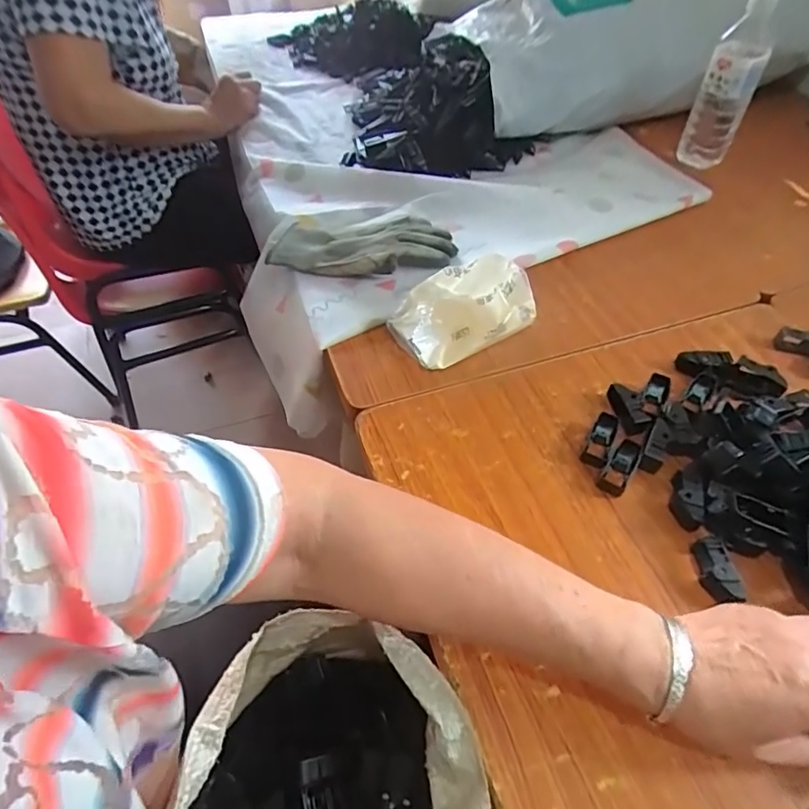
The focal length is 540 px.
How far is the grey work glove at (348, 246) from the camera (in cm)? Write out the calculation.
Edge pixels: (263, 251), (456, 247)
True size ≈ 23.8 cm
Apparent size = √((456 - 263)² + (251 - 247)²) = 193 px
Depth = focal length × true size / apparent size = 540 × 23.8 / 193 = 66.6 cm
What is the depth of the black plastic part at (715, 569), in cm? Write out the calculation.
Edge pixels: (701, 537), (734, 602)
True size ≈ 5.6 cm
Apparent size = √((734 - 701)² + (602 - 537)²) = 73 px
Depth = focal length × true size / apparent size = 540 × 5.6 / 73 = 41.4 cm
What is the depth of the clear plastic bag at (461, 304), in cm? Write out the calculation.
Edge pixels: (396, 340), (526, 273)
True size ≈ 15.4 cm
Apparent size = √((526 - 396)² + (340 - 273)²) = 146 px
Depth = focal length × true size / apparent size = 540 × 15.4 / 146 = 57.0 cm
